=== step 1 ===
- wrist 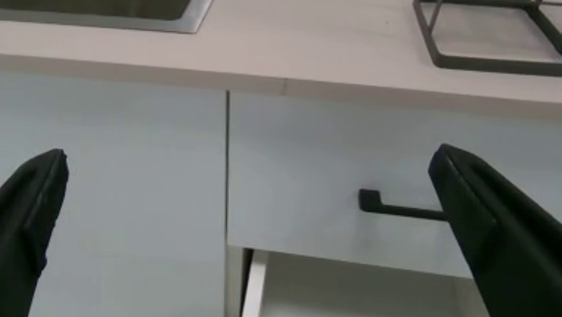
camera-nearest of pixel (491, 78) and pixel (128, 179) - pixel (491, 78)
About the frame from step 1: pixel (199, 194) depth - 499 mm
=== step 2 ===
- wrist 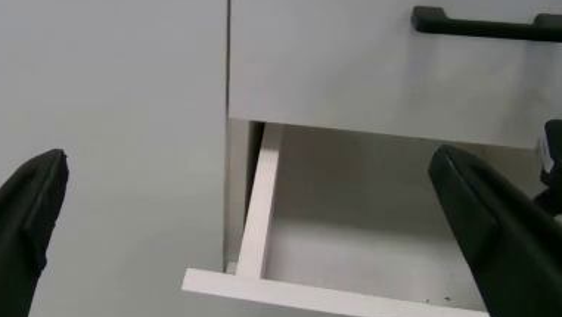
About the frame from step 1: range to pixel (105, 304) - 636 mm
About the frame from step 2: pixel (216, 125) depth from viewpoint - 425 mm
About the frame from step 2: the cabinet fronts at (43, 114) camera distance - 429 mm
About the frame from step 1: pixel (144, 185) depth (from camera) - 496 mm
